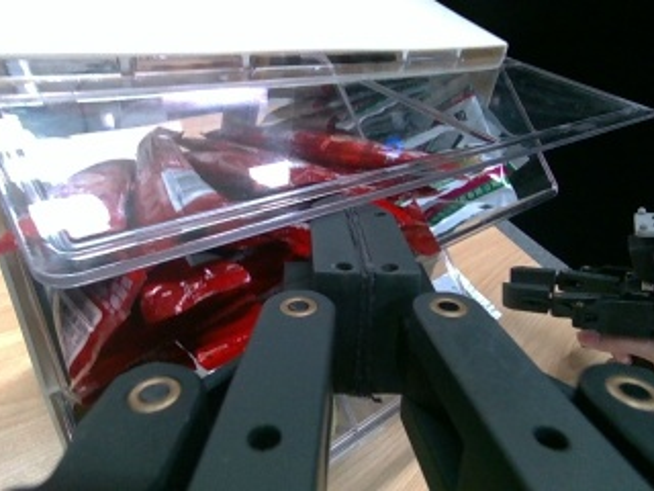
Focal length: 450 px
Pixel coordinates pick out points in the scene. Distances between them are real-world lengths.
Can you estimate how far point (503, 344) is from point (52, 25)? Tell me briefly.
It's about 15.5 centimeters.

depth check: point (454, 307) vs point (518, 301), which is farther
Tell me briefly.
Point (518, 301) is more distant.

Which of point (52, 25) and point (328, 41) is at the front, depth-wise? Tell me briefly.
Closer: point (52, 25)

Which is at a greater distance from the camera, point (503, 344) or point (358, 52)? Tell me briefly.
Point (358, 52) lies farther out.

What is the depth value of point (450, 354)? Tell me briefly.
Point (450, 354) sits about 6.4 centimeters away.

